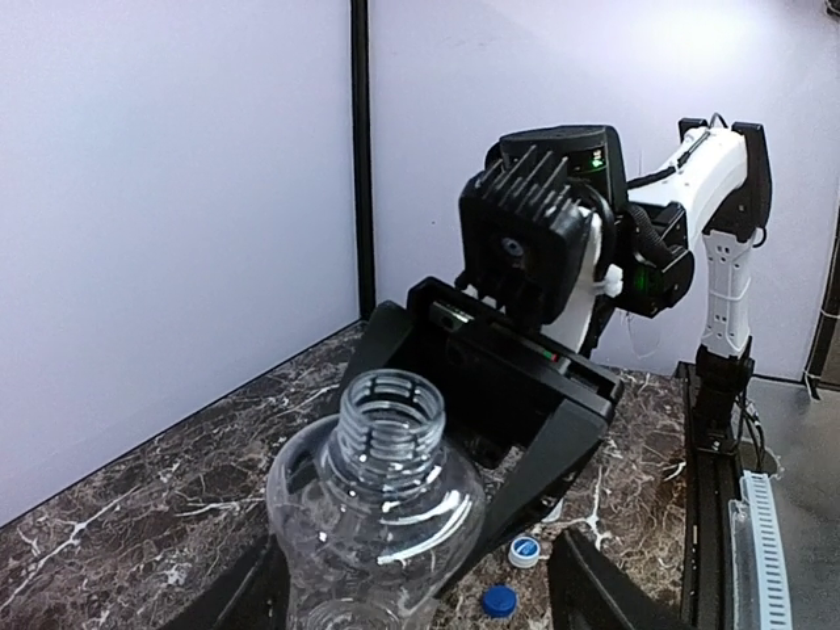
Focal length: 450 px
Operator: A lid slides in horizontally and hides the bottle @ (379, 499) only after hiding the white cap @ (525, 551). From which side of the image does it enter: left or right?
Robot: right
Operator: Scanning the photo bottom row first and moving up, which gets encountered later, the bottle @ (379, 499) or the blue cap @ (498, 601)?
Robot: the bottle
Operator: If the white cap @ (525, 551) were shoved straight toward the bottle @ (379, 499), which way would it slide in the camera's view, right or left?
Robot: left
